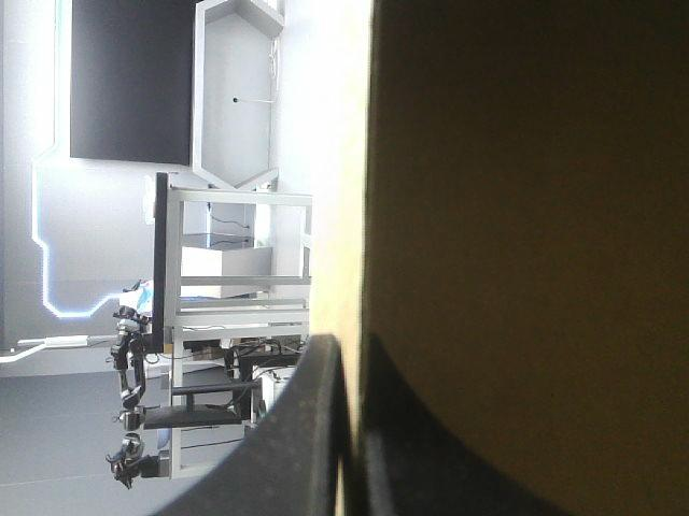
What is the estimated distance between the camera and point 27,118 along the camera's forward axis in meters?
5.462

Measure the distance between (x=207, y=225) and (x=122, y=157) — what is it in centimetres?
112.8

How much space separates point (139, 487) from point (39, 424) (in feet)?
4.535

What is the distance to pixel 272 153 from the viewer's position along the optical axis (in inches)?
231.48

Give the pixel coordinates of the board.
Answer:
(538, 215)

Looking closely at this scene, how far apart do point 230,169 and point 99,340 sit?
10.548ft

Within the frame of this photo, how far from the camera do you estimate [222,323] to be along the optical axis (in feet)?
8.903

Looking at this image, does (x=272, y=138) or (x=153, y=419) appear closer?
(x=153, y=419)

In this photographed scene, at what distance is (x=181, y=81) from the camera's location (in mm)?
5809

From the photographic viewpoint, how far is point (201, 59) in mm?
5836

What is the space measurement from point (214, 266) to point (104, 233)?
138.4cm

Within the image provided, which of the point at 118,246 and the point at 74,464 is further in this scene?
the point at 118,246

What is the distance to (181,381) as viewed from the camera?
2.667 meters

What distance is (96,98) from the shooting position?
18.494ft

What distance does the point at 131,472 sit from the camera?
249.8 cm

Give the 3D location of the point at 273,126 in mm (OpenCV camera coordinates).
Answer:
(-733, -1173, 5906)

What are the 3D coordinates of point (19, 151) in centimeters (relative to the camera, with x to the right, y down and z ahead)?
(-324.3, -82.0, 545.3)
